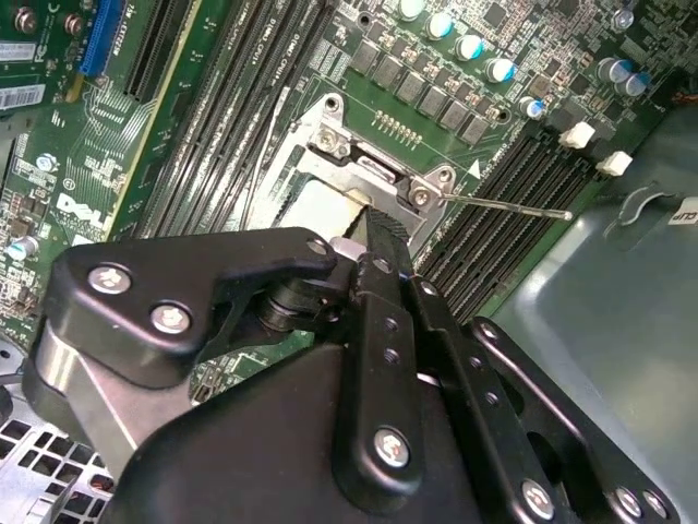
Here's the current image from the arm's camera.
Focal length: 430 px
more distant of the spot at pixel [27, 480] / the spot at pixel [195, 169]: The spot at pixel [27, 480].
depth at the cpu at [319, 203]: 18.5cm.
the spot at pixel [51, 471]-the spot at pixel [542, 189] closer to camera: The spot at pixel [542, 189].
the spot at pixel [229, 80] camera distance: 16.9cm.
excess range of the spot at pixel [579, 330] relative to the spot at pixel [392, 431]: 10.4cm.
